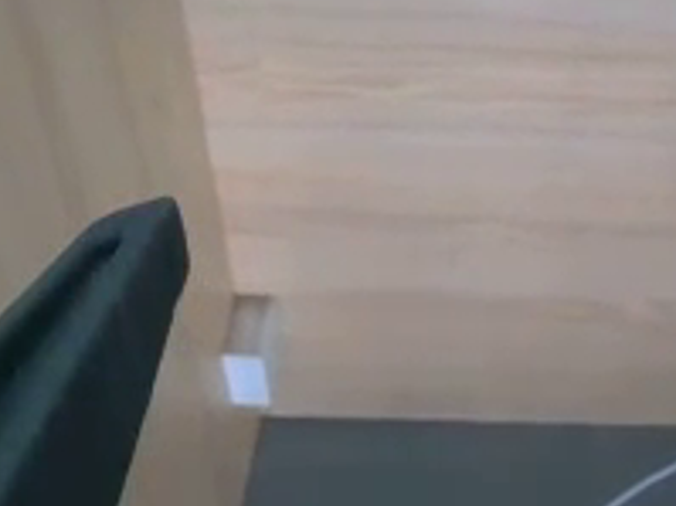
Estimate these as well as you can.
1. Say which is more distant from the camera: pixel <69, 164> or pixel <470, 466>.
pixel <470, 466>
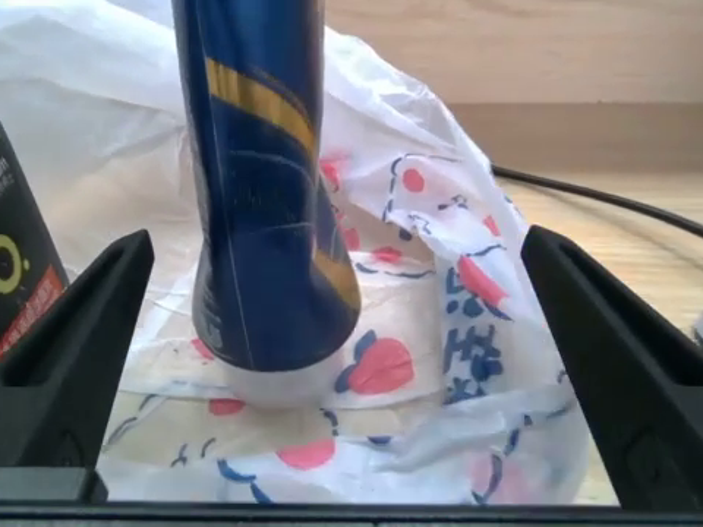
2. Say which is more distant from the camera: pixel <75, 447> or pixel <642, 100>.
pixel <642, 100>
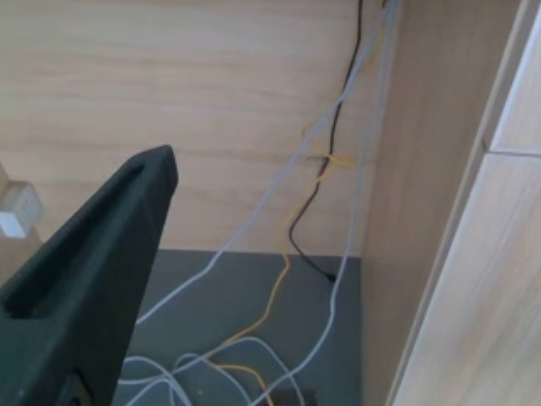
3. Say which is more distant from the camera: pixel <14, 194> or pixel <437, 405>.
pixel <14, 194>
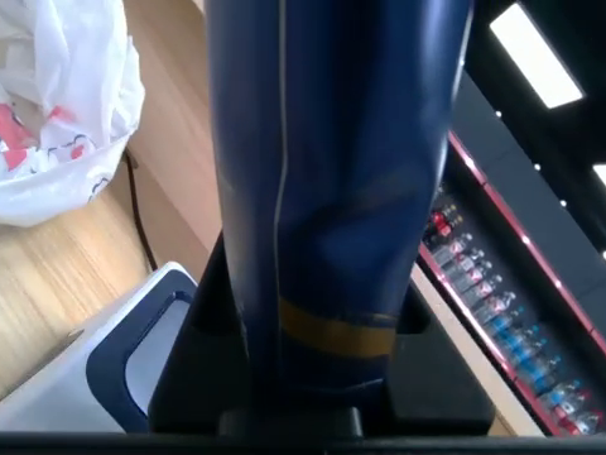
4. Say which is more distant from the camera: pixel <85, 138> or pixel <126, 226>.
pixel <126, 226>
